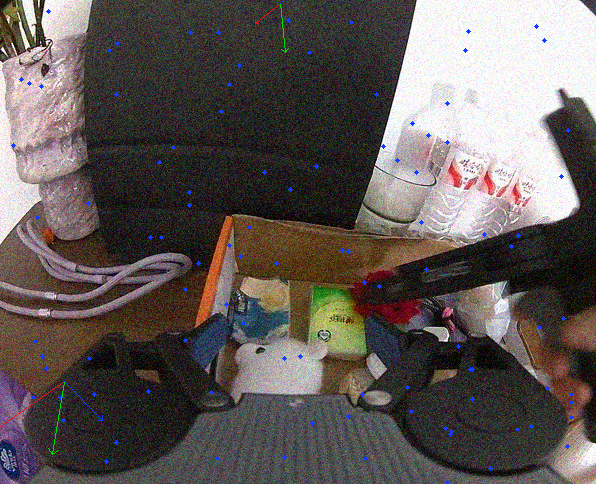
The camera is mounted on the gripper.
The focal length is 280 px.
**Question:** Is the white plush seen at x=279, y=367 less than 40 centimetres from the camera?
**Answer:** yes

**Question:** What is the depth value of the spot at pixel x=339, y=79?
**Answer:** 16.8 centimetres

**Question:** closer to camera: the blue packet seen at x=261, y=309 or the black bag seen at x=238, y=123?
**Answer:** the black bag

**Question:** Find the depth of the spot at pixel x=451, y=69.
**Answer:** 24.1 centimetres

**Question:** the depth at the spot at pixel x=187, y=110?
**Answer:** 18.0 centimetres

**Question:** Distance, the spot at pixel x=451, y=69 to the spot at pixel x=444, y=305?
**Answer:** 27.6 centimetres

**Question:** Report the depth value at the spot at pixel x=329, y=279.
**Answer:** 27.3 centimetres

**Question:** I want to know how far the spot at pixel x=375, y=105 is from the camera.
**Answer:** 17.9 centimetres

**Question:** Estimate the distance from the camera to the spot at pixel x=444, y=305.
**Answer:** 26.0 centimetres

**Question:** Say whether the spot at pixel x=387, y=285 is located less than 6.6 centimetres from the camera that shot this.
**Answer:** no

